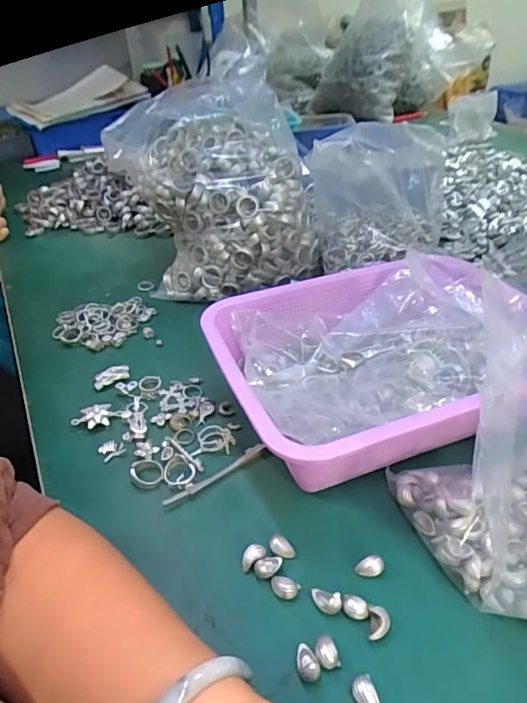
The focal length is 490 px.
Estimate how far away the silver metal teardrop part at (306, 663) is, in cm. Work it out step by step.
Endpoints: (299, 644), (316, 682)
Physical span ≈ 2.5 cm
Span in the image = √((316 − 299)² + (682 − 644)²) = 42 px
Distance = focal length × physical span ÷ span in the image = 490 × 2.5 ÷ 42 = 29.2 cm
